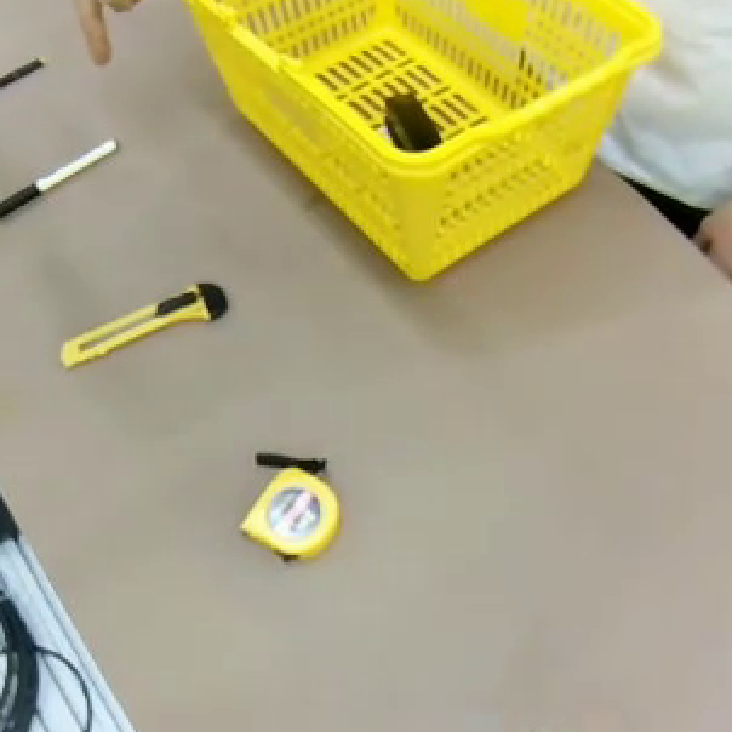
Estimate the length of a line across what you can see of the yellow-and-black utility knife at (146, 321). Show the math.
Physical span ≈ 14.3 cm
Endpoints: (62, 350), (226, 295)
Span in pixels = √((226 - 62)² + (350 - 295)²) = 173 px
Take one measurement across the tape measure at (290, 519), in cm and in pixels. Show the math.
Physical span ≈ 7.3 cm
Endpoints: (286, 558), (297, 459)
Span in pixels = √((297 - 286)² + (558 - 459)²) = 100 px
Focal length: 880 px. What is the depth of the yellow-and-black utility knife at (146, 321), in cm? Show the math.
Distance from the camera = focal length · physical span / span in pixels = 880 · 14.3 / 173 = 72.7 cm
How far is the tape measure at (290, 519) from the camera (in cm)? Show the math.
Distance from the camera = focal length · physical span / span in pixels = 880 · 7.3 / 100 = 64.2 cm
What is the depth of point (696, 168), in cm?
69.8
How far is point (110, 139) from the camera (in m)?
0.808
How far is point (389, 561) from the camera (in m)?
0.618
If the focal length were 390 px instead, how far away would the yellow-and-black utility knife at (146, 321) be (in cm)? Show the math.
Distance from the camera = focal length · physical span / span in pixels = 390 · 14.3 / 173 = 32.2 cm
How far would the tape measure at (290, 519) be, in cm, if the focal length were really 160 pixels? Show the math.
Distance from the camera = focal length · physical span / span in pixels = 160 · 7.3 / 100 = 11.7 cm
